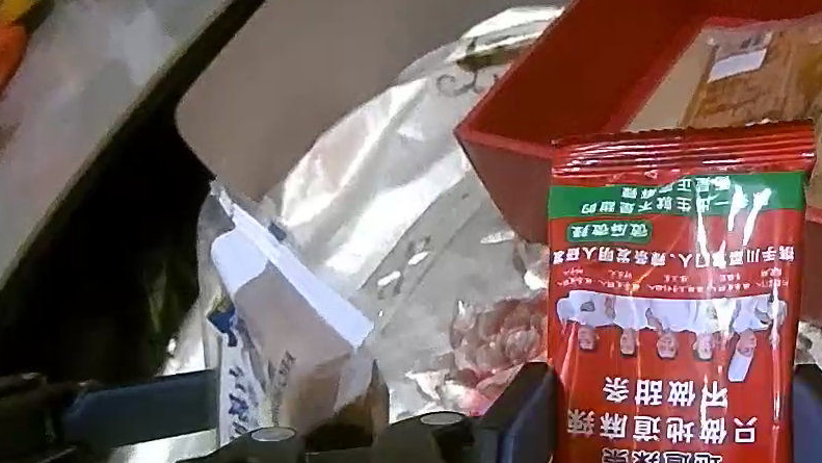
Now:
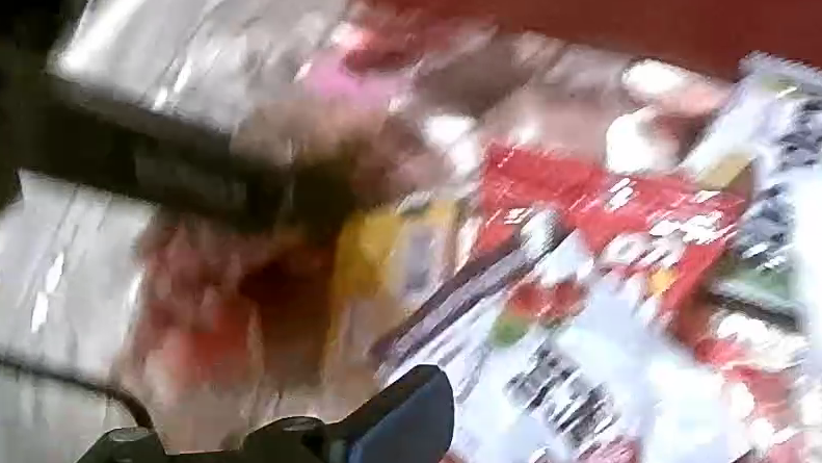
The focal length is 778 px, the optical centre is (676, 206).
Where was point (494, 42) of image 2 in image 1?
hidden
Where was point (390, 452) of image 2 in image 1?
on the gripper
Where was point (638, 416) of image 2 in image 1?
out of view
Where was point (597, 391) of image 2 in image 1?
out of view
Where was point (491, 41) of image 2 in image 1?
hidden
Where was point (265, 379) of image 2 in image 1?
out of view
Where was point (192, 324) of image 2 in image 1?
out of view
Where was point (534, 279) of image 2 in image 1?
out of view
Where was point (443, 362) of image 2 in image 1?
out of view
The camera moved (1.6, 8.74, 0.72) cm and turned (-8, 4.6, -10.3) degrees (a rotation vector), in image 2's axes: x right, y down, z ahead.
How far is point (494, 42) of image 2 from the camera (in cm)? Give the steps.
Match in image 1: hidden, so can't triangulate
Depth: about 29.5 cm
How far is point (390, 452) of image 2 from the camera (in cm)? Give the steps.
Match in image 1: it moves with the camera, so can't triangulate
Depth: about 10.1 cm
